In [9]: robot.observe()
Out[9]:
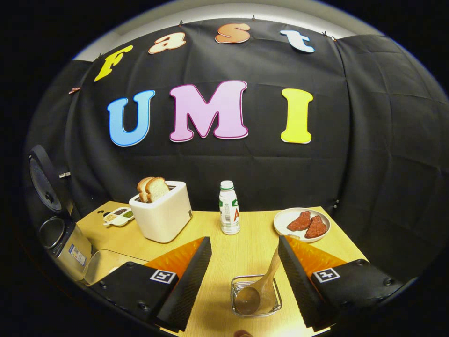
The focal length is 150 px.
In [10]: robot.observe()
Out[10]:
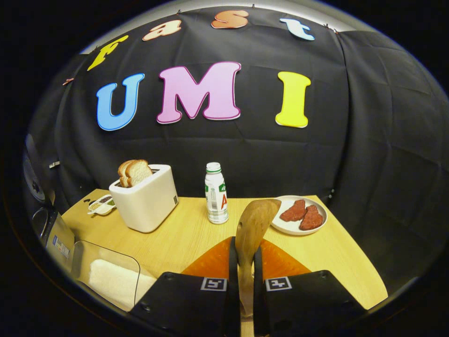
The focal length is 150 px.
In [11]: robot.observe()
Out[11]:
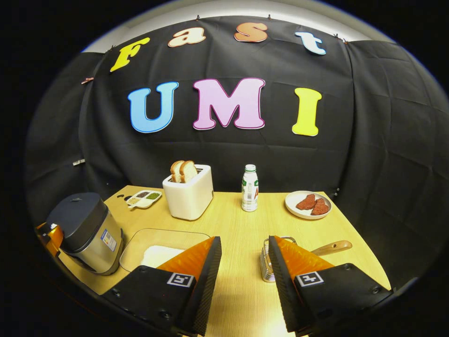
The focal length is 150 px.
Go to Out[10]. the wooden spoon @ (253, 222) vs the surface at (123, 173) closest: The wooden spoon @ (253, 222).
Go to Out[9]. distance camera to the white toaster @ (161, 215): 40.7 cm.
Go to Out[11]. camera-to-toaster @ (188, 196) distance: 49.7 cm.
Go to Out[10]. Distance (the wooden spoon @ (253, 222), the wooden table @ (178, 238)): 36.3 cm.
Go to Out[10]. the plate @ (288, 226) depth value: 38.2 cm.
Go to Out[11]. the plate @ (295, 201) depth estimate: 60.1 cm.
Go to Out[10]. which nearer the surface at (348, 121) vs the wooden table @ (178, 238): The wooden table @ (178, 238).
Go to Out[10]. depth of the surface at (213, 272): 7.4 cm.
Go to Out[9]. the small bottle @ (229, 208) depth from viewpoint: 44.3 cm.
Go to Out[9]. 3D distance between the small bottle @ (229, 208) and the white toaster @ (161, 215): 21.1 cm.
